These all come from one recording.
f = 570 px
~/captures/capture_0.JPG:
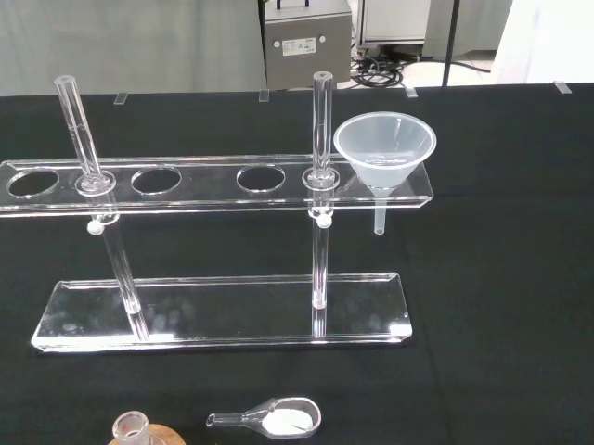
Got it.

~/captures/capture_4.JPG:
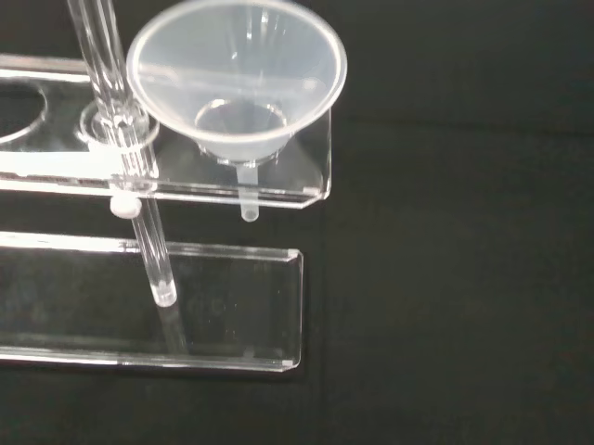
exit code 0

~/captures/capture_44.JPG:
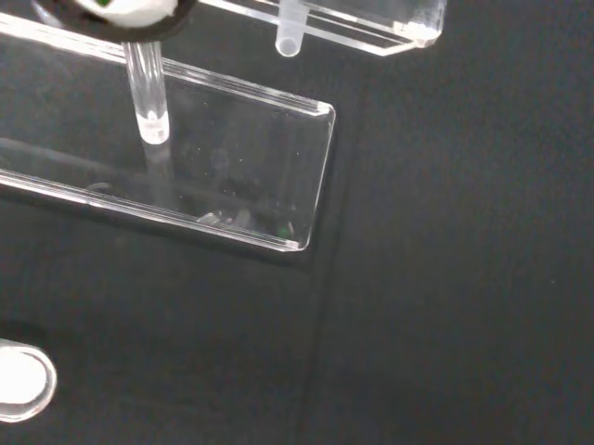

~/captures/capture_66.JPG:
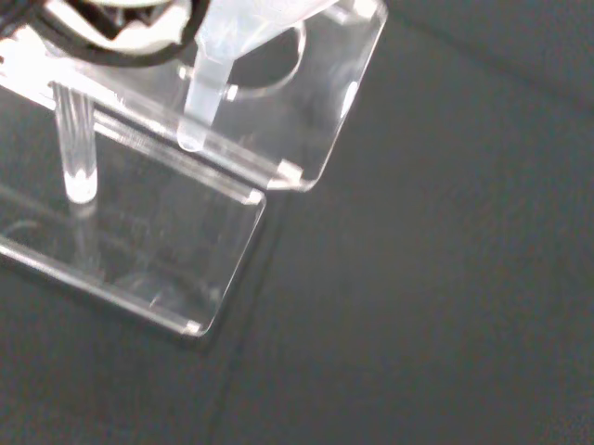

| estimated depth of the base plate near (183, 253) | 33.7cm |
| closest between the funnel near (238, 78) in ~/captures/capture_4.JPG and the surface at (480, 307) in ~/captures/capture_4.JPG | The funnel near (238, 78) in ~/captures/capture_4.JPG |
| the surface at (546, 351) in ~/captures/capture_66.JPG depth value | 39.6cm |
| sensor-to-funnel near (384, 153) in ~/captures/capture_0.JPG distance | 52.9cm |
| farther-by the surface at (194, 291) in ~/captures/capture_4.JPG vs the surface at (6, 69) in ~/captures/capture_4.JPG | 14.0cm |
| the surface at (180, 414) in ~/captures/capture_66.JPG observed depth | 30.7cm |
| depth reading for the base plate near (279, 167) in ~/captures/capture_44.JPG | 33.3cm |
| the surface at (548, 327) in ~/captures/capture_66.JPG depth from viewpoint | 40.3cm |
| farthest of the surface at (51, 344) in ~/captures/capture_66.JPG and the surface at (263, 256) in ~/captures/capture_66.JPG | The surface at (263, 256) in ~/captures/capture_66.JPG |
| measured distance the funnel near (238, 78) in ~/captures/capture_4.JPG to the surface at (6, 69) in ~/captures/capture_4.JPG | 11.5cm |
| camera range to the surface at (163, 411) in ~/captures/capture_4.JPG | 36.6cm |
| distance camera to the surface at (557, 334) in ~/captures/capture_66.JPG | 40.4cm |
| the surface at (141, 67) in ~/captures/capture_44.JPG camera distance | 24.6cm |
